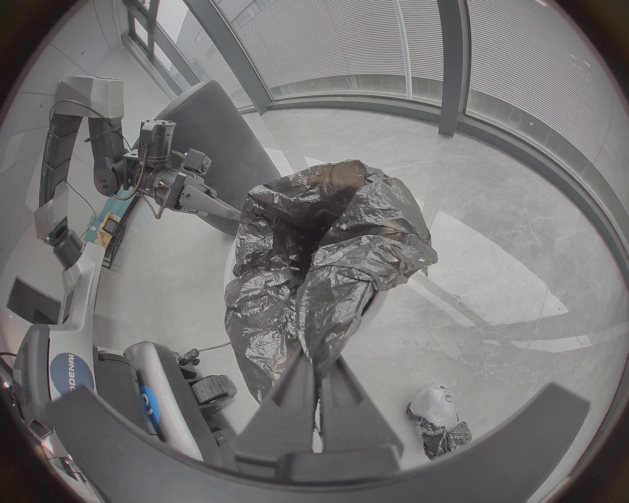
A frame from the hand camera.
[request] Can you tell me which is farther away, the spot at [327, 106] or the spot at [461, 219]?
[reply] the spot at [327, 106]
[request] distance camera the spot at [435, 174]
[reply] 41.7 centimetres
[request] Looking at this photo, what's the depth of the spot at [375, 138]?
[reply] 57.2 centimetres
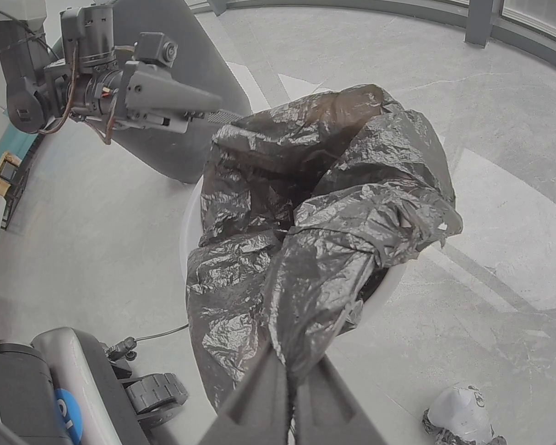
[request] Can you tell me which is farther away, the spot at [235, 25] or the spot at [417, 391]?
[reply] the spot at [235, 25]
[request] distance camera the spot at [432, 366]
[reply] 28.5 centimetres
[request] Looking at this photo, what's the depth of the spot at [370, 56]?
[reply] 53.7 centimetres
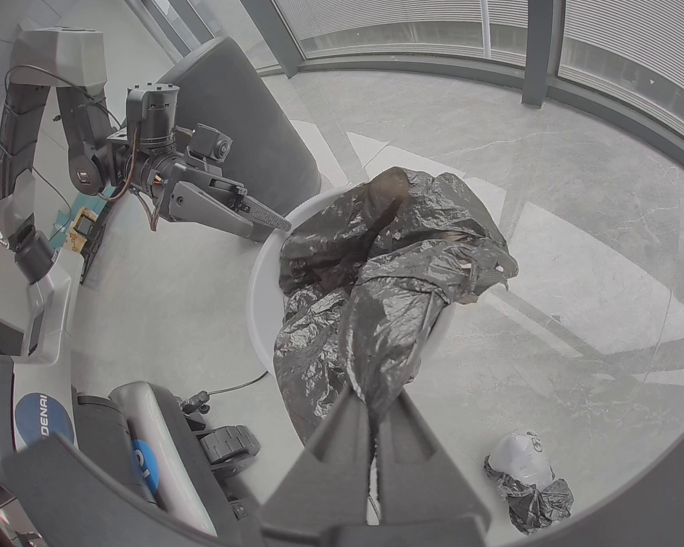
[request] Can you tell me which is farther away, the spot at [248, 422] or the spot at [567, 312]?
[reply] the spot at [248, 422]
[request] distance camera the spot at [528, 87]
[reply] 37.5 centimetres
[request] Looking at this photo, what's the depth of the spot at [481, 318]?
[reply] 34.9 centimetres
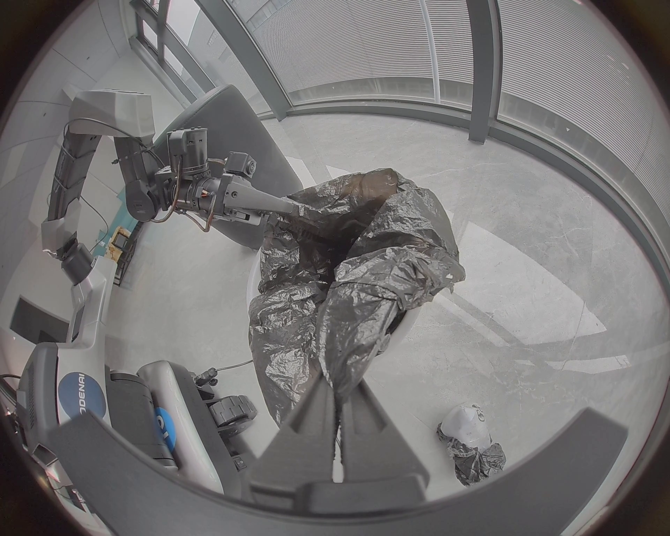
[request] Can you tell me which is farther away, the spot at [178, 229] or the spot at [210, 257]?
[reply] the spot at [178, 229]
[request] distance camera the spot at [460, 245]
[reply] 36.4 centimetres
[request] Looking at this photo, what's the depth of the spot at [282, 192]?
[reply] 43.4 centimetres
